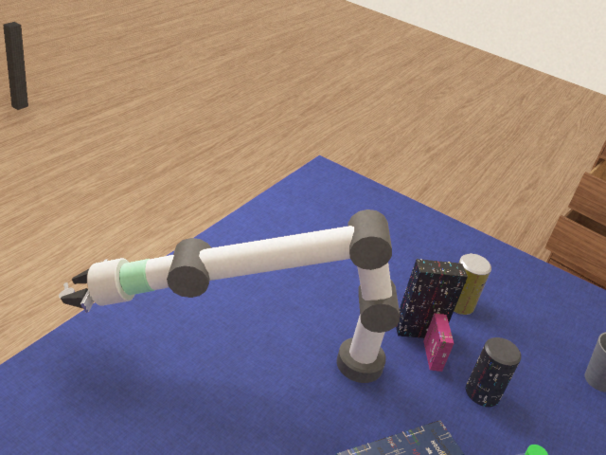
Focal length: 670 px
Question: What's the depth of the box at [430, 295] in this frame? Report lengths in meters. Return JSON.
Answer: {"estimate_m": 1.28}

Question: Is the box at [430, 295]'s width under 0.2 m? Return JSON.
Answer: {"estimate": true}

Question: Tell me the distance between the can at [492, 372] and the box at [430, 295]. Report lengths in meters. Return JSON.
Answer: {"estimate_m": 0.19}

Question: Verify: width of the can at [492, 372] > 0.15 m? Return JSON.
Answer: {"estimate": false}

